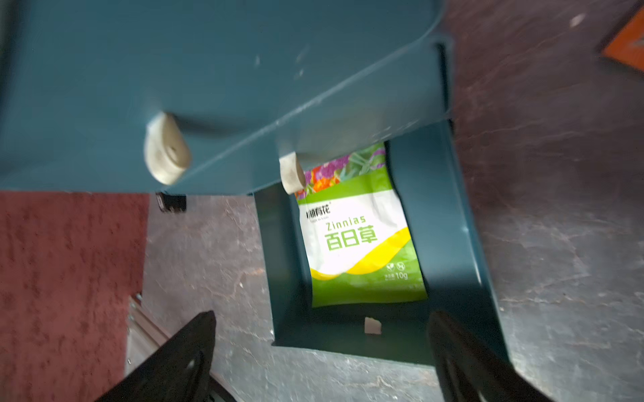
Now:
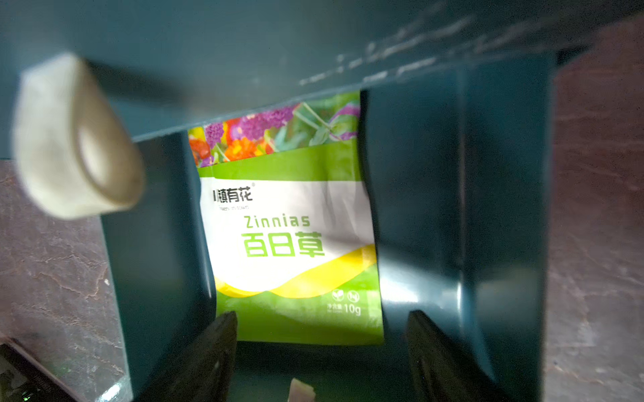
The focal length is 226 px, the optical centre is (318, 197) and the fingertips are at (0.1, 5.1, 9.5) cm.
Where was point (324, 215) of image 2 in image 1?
[374, 213]
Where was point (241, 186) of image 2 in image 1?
[323, 205]
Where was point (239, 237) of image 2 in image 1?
[323, 238]
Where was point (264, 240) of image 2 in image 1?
[339, 237]
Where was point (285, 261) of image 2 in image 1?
[353, 249]
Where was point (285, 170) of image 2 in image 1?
[347, 190]
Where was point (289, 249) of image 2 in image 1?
[355, 240]
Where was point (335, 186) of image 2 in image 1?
[377, 195]
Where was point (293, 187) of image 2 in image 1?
[353, 199]
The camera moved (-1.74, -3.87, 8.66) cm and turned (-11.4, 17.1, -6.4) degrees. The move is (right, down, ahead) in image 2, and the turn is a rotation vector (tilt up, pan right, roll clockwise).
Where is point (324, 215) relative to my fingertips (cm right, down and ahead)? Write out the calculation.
Same point in image 1: (374, 213)
Lens distortion: small
Corrected for the turn = (374, 213) rotated by (11.4, -17.1, 6.4) degrees = (306, 170)
Disparity in y = 170 - 215 = -45 px
Pixels from centre = 170 - 197 = -27 px
Depth = (focal length * move down - pixels from centre * move ahead) / disparity = (226 * (-3.87) - (-27) * 8.66) / (-45) = (-874.62 - (-233.82)) / (-45) = -640.8 / (-45) = 14.2 cm
Right of the camera = (x - centre x) * depth / focal length = (324 - 318) * 14.2 / 226 = 0.4 cm
Down from the camera = (y - centre y) * depth / focal length = (215 - 197) * 14.2 / 226 = 1.1 cm
Offset = (right, down, depth) - fingertips = (0.4, 1.1, 14.2) - (0.1, 5.1, 9.5) = (0.3, -4.0, 4.7) cm
Is that point where the fingertips would close? no
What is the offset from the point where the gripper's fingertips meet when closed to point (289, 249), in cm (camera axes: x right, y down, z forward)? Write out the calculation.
Same point in image 1: (355, 240)
Lens distortion: small
Corrected for the turn = (355, 240) rotated by (11.4, -17.1, 6.4) degrees = (284, 194)
Disparity in y = 194 - 249 = -55 px
Pixels from centre = 194 - 197 = -3 px
Depth = (focal length * move down - pixels from centre * move ahead) / disparity = (226 * (-3.87) - (-3) * 8.66) / (-55) = (-874.62 - (-25.98)) / (-55) = -848.64 / (-55) = 15.4 cm
Right of the camera ~ -1.9 cm
Down from the camera ~ 3.3 cm
Offset = (right, down, depth) - fingertips = (-1.9, 3.3, 15.4) - (0.1, 5.1, 9.5) = (-2.0, -1.8, 5.9) cm
Is that point where the fingertips would close? no
